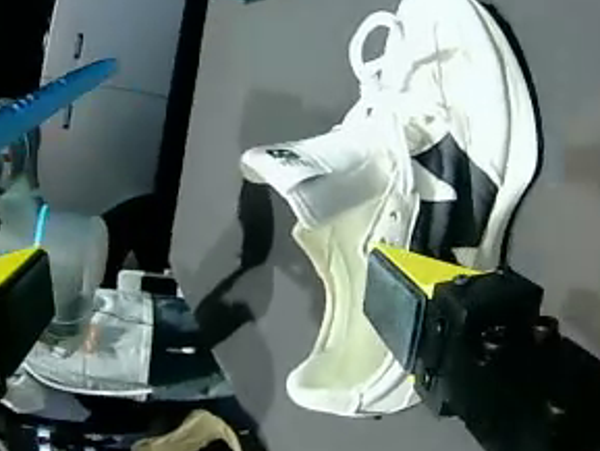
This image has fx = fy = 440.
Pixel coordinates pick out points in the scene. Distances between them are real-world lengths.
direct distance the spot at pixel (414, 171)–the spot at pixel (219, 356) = 58.5 cm
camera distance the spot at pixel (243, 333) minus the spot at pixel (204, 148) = -21.9 cm
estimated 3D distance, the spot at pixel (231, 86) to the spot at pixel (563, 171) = 63.0 cm
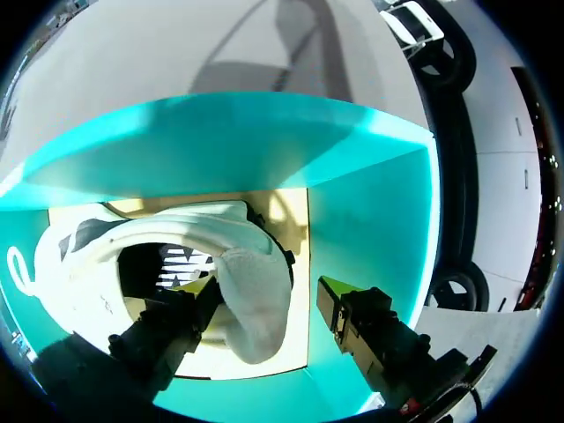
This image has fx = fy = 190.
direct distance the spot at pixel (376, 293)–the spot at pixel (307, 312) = 15.2 cm
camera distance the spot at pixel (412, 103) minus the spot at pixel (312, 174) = 10.9 cm
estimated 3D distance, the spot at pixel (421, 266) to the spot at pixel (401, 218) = 2.6 cm
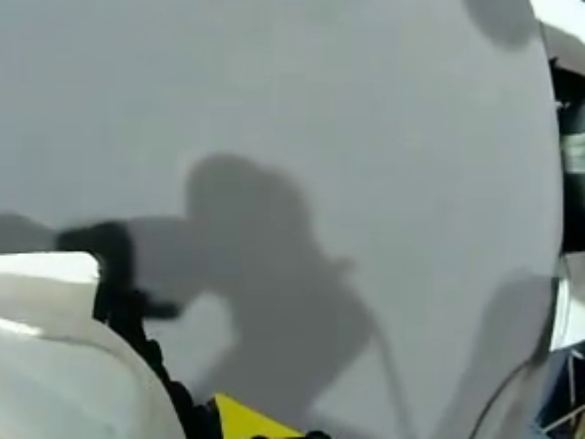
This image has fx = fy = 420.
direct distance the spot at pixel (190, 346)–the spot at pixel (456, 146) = 34.9 cm
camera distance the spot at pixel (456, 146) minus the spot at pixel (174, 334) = 7.0 cm
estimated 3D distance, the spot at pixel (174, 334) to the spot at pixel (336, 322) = 15.9 cm
